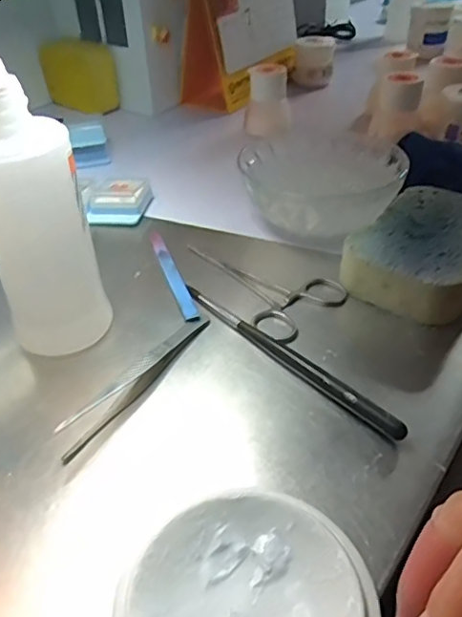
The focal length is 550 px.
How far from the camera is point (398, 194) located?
401mm

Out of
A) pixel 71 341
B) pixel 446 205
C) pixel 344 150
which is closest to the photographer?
pixel 71 341

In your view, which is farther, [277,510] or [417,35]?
[417,35]

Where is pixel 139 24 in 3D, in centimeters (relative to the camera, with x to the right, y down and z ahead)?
(-9.9, -30.8, 59.0)

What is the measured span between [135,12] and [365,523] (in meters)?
0.560

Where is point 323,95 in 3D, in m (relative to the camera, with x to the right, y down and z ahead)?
(0.118, -0.273, 0.707)

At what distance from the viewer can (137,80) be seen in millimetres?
632

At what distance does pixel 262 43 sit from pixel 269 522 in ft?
1.951

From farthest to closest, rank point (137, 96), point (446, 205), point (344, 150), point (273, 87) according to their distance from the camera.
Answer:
1. point (137, 96)
2. point (273, 87)
3. point (344, 150)
4. point (446, 205)

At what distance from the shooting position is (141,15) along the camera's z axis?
0.584 meters

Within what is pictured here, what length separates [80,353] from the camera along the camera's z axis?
1.054ft

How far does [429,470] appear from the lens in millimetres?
254

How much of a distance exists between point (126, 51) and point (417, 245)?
1.428 feet

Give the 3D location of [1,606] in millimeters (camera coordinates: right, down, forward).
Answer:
(-88, 114, 209)

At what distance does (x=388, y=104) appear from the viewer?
1.712 ft

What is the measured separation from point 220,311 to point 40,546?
167 millimetres

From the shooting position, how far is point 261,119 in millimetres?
584

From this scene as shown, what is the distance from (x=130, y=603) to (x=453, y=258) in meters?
0.261

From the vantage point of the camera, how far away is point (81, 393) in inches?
11.60

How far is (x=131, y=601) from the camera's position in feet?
0.622

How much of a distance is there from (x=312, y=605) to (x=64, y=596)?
0.095m

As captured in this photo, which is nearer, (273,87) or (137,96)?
(273,87)

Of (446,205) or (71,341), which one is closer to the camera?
(71,341)
